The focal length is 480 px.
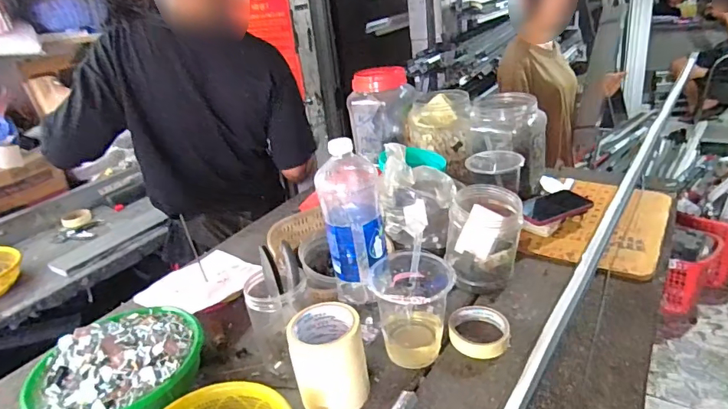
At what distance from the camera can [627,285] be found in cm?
82.3

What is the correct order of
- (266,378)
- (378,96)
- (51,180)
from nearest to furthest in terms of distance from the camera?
(266,378) → (378,96) → (51,180)

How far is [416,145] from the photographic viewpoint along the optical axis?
1.289m

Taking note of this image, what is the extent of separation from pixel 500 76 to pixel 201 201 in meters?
1.132

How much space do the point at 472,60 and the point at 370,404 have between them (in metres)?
2.160

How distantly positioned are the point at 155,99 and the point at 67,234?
780 millimetres

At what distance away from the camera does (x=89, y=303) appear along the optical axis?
156.3 cm

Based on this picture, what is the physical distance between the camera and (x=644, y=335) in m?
0.716

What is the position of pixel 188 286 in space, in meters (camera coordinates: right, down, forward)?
(-0.336, 0.157, 0.926)

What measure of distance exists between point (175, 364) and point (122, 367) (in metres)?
0.076

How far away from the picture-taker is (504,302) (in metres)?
0.809

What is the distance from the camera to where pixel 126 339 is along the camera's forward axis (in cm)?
71.9

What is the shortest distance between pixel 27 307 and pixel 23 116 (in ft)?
3.375

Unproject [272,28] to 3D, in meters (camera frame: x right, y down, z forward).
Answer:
(-0.389, -0.746, 2.048)

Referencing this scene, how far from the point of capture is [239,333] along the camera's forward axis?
2.829ft

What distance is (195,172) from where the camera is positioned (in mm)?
1317

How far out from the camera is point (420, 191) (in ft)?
2.950

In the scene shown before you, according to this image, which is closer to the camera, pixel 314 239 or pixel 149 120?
pixel 314 239

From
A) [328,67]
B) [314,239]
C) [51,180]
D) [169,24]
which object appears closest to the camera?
[314,239]

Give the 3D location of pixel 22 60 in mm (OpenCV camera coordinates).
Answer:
(-1613, -679, 2280)

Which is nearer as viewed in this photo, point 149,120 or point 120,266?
point 149,120

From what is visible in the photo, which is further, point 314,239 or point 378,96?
point 378,96

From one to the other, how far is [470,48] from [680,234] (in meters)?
1.354
